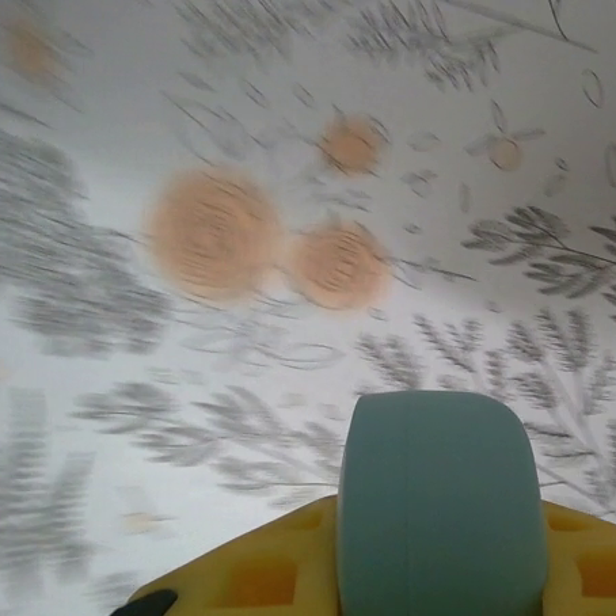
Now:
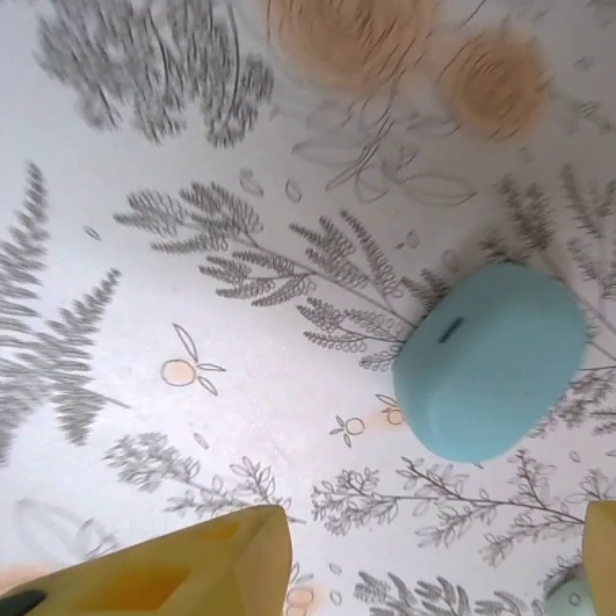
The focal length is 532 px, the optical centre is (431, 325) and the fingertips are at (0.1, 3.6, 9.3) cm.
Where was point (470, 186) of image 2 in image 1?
[334, 349]
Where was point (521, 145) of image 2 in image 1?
[372, 306]
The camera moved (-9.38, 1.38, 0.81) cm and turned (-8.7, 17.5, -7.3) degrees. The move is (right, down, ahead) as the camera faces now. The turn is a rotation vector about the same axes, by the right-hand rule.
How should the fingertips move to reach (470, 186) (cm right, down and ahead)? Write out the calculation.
Match in image 1: (334, 349)
Lens distortion: small
With the camera's turn undone = (334, 349) rotated by (8.7, -17.5, 7.3) degrees = (152, 240)
Disparity in x = 152 - 470 = -318 px
Pixels from centre = 152 - 431 = -279 px
Depth = (focal length * move right - pixels from centre * move ahead) / disparity = (532 * (-9.38) - (-279) * 0.81) / (-318) = (-4990.16 - (-225.99)) / (-318) = -4764.17 / (-318) = 15.0 cm
Right of the camera = (x - centre x) * depth / focal length = (470 - 431) * 15.0 / 532 = 1.1 cm
Down from the camera = (y - centre y) * depth / focal length = (186 - 325) * 15.0 / 532 = -3.9 cm
From the fingertips = (right, down, depth) - fingertips = (1.1, -3.9, 15.0) - (0.1, 3.6, 9.3) = (1.0, -7.5, 5.7) cm
Between the fingers? no
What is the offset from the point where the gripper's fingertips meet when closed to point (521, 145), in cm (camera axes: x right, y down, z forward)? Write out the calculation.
Match in image 1: (372, 306)
Lens distortion: small
With the camera's turn undone = (372, 306) rotated by (8.7, -17.5, 7.3) degrees = (202, 199)
Disparity in x = 202 - 521 = -319 px
Pixels from centre = 202 - 431 = -229 px
Depth = (focal length * move right - pixels from centre * move ahead) / disparity = (532 * (-9.38) - (-229) * 0.81) / (-319) = (-4990.16 - (-185.49)) / (-319) = -4804.67 / (-319) = 15.1 cm
Right of the camera = (x - centre x) * depth / focal length = (521 - 431) * 15.1 / 532 = 2.6 cm
Down from the camera = (y - centre y) * depth / focal length = (145 - 325) * 15.1 / 532 = -5.1 cm
From the fingertips = (right, down, depth) - fingertips = (2.6, -5.1, 15.1) - (0.1, 3.6, 9.3) = (2.5, -8.7, 5.8) cm
Between the fingers? no
